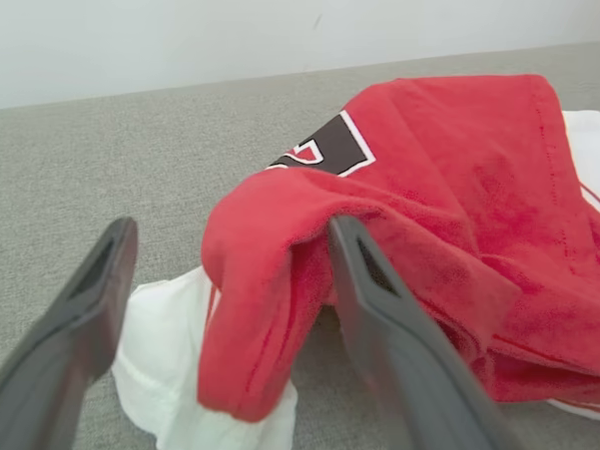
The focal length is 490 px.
distance camera the surface at column 187, row 154
=> 29.7 cm.
Give me the range from the camera to the surface at column 501, row 34.
=> 68.6 cm.
Which lies at a shorter distance from the camera: the surface at column 208, row 138 or the surface at column 47, row 77?
=> The surface at column 208, row 138.
does the surface at column 486, row 181 exceed 50 cm in distance from the camera
Return a boolean.
=> False
